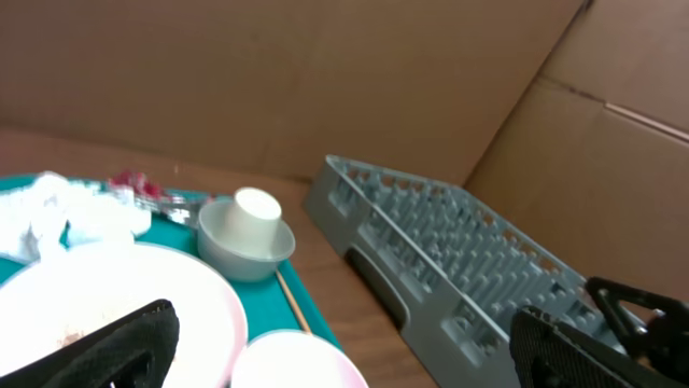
Q1. What horizontal direction, left or right, takes the grey bowl at <240, 267> to the large white plate at <70, 294> in this picture?
A1. Left

Q2. Could you check if the large white plate at <70, 294> is to the left or right of the teal tray at <262, 295> in this image?
A2. Left

